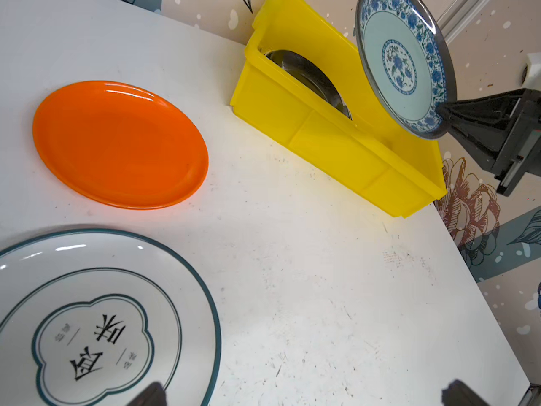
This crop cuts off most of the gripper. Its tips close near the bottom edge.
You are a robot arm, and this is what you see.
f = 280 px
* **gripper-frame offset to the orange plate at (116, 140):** Left 196 mm, up 34 mm, forward 243 mm
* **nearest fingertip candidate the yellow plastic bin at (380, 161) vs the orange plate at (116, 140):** The orange plate
